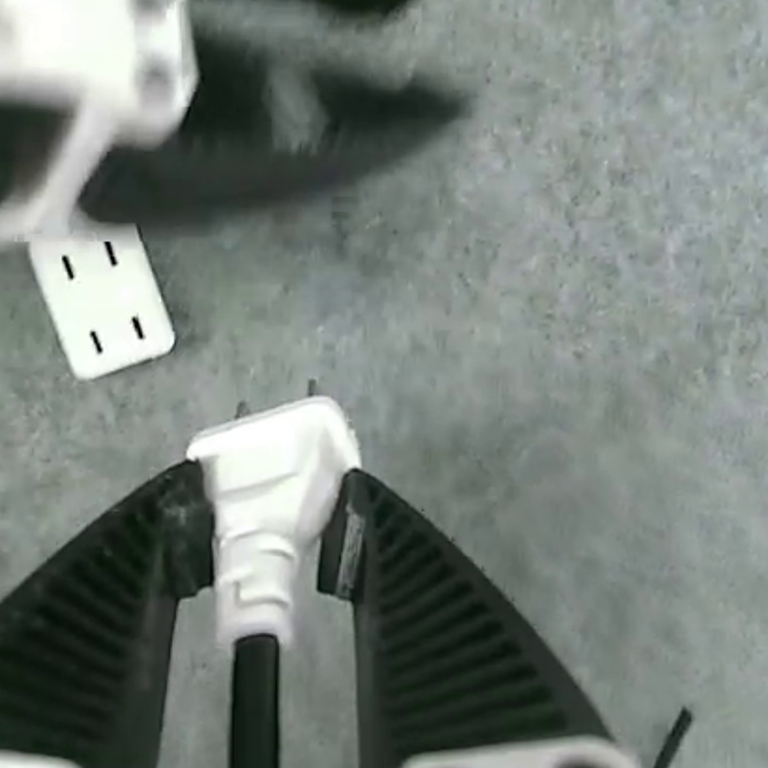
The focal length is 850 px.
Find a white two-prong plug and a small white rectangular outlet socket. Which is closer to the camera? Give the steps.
White two-prong plug: at (274, 465), depth ≈ 13.0 cm
Small white rectangular outlet socket: at (96, 278), depth ≈ 24.7 cm
Comparison: 13.0 < 24.7
Closer: white two-prong plug
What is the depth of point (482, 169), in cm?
28.4
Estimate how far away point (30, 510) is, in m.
0.266
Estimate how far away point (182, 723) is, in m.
0.291
